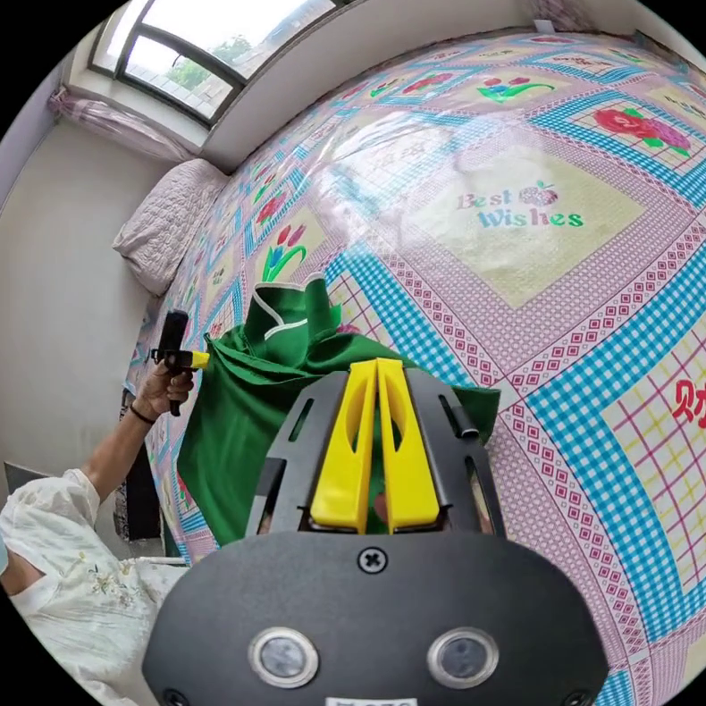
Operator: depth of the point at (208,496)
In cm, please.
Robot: About 36.3 centimeters from the camera.
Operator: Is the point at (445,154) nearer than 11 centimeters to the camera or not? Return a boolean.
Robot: false
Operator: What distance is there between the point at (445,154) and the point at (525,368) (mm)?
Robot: 311 millimeters
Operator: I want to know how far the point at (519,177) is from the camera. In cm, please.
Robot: About 19.1 centimeters from the camera.
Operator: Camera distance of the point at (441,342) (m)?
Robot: I'd say 0.202 meters.
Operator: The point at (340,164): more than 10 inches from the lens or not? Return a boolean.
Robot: true
